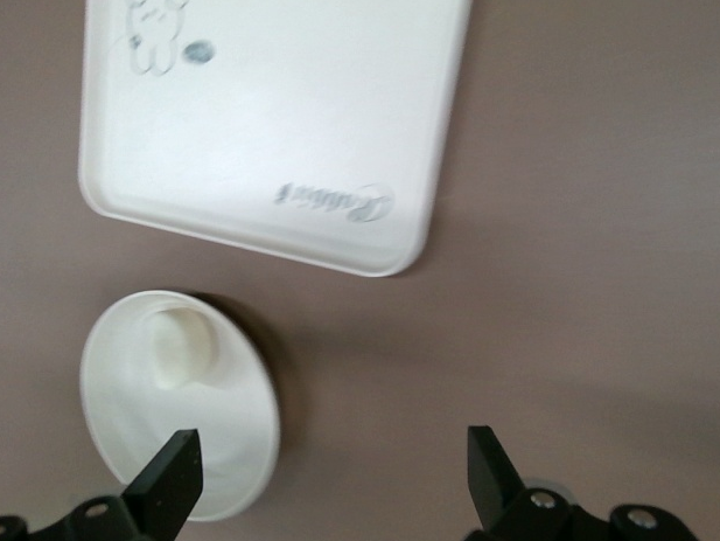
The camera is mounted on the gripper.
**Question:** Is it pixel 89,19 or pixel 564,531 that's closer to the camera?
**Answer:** pixel 564,531

